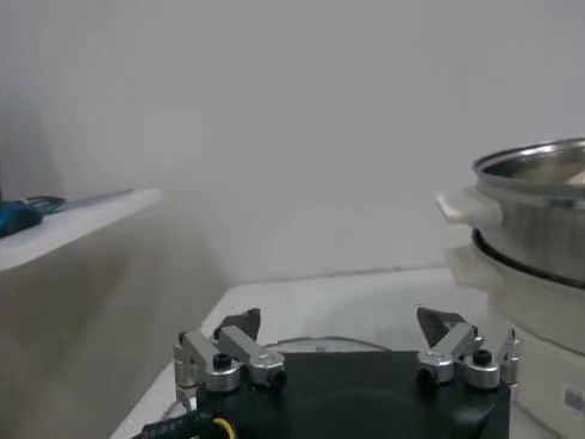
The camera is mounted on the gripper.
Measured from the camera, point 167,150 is 0.725m away.
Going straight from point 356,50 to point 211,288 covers 0.508m.
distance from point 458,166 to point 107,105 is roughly 0.624m
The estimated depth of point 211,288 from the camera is 0.783m.
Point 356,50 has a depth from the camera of 0.621m.
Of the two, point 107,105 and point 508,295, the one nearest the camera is point 508,295.
